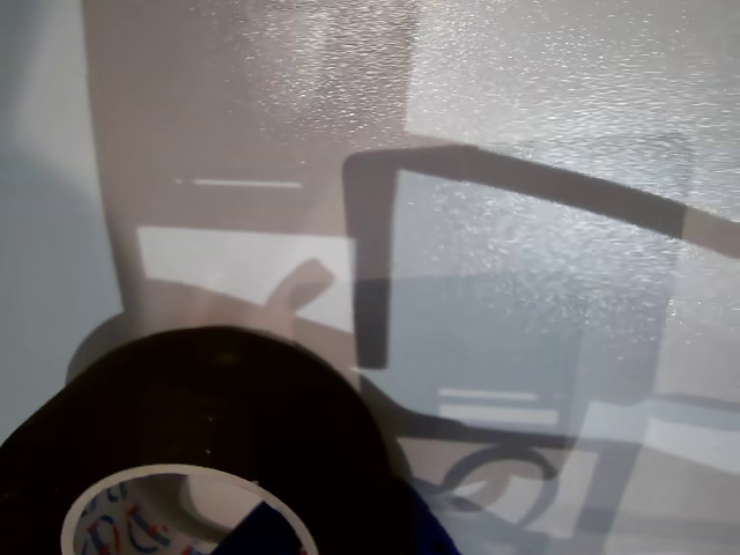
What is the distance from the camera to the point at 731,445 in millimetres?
59

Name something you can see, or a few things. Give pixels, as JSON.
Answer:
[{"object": "whitish inner core", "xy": [199, 471]}]
